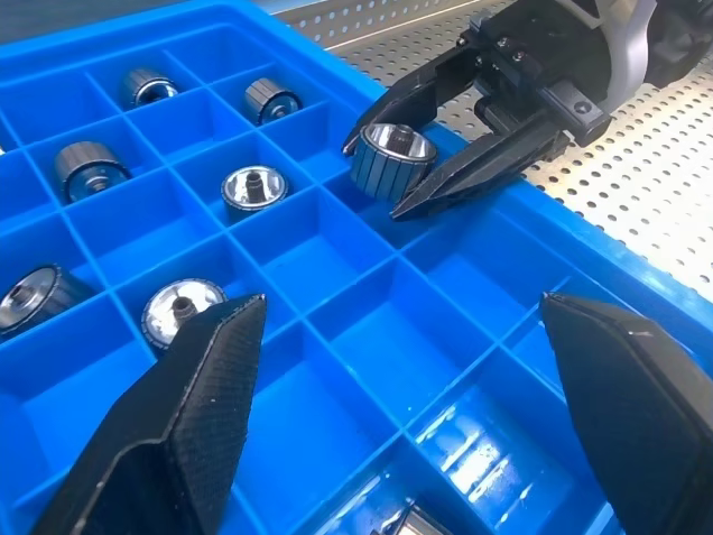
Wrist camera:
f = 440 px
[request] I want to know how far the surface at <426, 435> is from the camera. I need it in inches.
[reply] 6.9 inches.
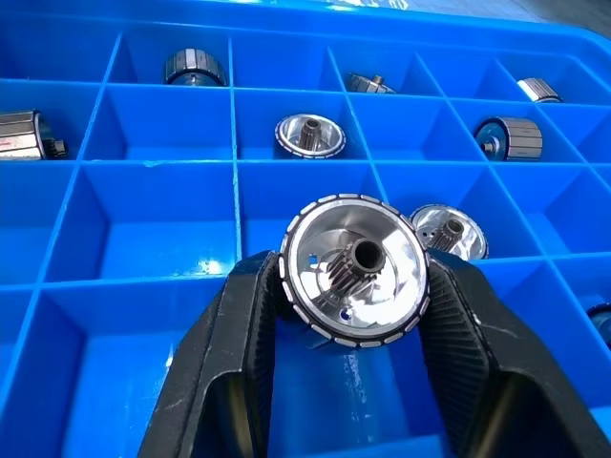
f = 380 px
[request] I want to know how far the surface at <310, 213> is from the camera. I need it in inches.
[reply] 3.7 inches.
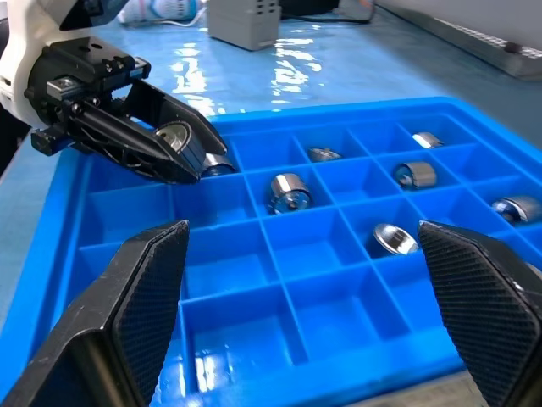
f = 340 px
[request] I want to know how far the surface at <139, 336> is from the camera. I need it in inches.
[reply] 2.6 inches.
